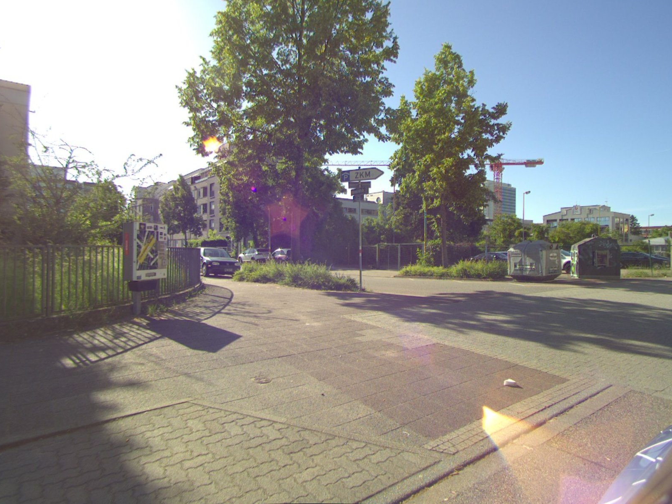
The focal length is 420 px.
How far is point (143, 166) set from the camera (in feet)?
39.3

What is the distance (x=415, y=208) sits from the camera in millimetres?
51520

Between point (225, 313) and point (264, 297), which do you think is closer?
point (225, 313)

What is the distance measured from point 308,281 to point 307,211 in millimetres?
25044

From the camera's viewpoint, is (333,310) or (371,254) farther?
(371,254)

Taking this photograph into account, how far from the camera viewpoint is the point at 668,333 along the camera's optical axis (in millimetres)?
7106

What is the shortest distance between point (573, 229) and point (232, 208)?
69443mm

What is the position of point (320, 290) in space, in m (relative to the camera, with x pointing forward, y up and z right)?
(12.13, -1.08, -0.45)

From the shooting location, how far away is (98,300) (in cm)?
728

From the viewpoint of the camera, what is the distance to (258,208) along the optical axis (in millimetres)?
38356

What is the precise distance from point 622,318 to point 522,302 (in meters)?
2.11

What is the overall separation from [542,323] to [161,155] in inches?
410

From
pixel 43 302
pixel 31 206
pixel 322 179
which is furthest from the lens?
pixel 322 179

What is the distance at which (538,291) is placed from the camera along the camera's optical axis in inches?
492

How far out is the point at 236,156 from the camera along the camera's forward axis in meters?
15.6

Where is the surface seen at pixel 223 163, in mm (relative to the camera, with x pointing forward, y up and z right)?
(15837, 3283, -4360)

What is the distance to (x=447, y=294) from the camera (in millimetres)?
11643

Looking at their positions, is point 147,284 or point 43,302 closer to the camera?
point 43,302

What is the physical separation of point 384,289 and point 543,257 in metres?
7.15

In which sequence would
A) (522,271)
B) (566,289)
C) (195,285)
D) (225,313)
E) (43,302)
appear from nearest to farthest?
(43,302), (225,313), (195,285), (566,289), (522,271)

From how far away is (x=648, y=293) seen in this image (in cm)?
1249

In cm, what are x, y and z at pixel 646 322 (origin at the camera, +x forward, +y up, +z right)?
(795, -125, 567)

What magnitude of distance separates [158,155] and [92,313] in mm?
6318
